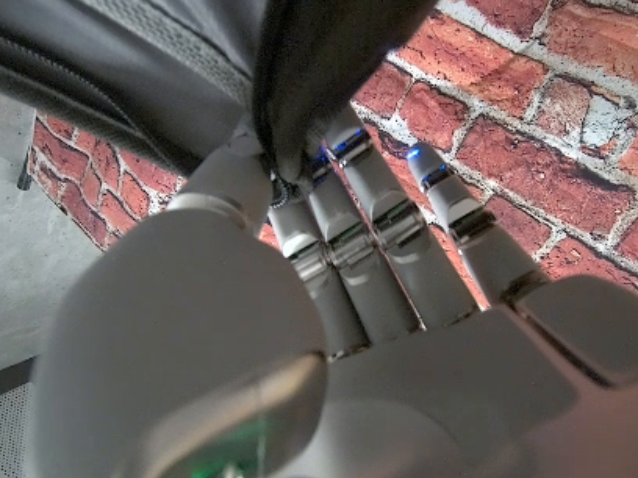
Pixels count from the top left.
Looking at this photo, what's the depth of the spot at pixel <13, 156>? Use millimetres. 886 mm.
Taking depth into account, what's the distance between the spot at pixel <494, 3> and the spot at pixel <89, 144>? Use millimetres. 764 mm.
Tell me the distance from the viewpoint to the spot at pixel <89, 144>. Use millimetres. 763 mm.
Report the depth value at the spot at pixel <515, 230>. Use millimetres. 406 mm.
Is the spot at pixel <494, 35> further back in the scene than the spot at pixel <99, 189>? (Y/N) N.
